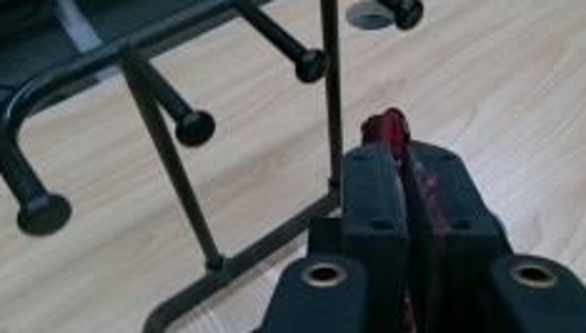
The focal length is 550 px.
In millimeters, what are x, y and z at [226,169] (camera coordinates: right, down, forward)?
(-47, 2, 402)

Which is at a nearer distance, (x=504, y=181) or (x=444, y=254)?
(x=444, y=254)

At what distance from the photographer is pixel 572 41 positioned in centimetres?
45.1

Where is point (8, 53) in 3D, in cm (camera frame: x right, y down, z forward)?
(-81.6, -32.7, 164.2)

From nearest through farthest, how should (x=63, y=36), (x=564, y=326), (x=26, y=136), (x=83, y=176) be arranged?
(x=564, y=326) < (x=83, y=176) < (x=26, y=136) < (x=63, y=36)

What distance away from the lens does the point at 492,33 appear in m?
0.469

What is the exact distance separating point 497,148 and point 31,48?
62.42 inches

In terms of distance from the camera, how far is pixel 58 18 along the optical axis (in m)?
1.733

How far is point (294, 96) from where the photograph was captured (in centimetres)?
44.5

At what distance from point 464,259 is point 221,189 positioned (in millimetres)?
323

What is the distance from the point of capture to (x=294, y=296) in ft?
0.222

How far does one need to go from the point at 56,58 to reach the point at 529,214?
5.053 ft

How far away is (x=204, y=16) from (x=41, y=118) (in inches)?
12.27

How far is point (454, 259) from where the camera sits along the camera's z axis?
2.99 inches

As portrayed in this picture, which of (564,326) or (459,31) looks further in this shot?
(459,31)

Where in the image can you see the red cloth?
(389, 133)

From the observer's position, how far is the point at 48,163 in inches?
16.82

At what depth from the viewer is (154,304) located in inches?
13.35
